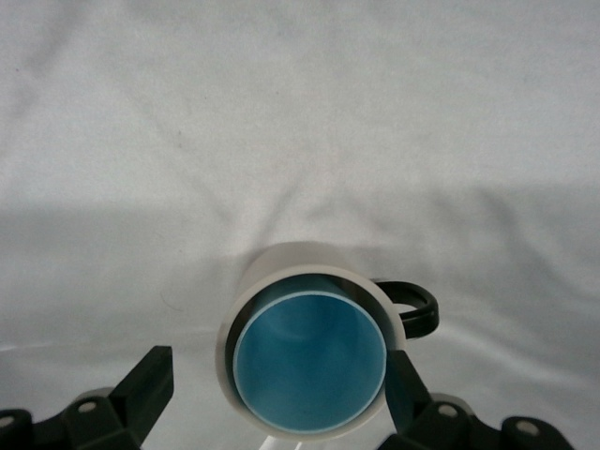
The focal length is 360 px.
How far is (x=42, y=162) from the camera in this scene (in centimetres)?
23.2

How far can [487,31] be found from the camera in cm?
23.9

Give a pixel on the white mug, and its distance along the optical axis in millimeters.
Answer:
[306,260], 225 millimeters

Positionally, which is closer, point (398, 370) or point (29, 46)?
point (398, 370)

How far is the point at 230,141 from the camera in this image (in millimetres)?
238

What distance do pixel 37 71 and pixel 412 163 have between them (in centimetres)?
24.8

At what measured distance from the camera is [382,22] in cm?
23.4

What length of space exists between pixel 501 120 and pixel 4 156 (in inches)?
12.95

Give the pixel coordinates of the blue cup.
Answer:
(309, 364)

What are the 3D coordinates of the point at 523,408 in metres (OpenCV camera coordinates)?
(0.175, 0.142, 0.285)

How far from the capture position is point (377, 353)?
0.19 metres

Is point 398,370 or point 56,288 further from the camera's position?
point 56,288

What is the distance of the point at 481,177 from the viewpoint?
254 mm

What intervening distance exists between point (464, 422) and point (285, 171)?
0.591ft

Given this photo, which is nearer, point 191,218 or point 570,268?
point 191,218

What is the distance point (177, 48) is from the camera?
0.23 metres

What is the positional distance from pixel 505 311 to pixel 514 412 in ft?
0.28

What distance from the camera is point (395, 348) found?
208mm

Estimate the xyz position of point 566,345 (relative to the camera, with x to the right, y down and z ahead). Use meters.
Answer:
(0.205, 0.090, 0.280)
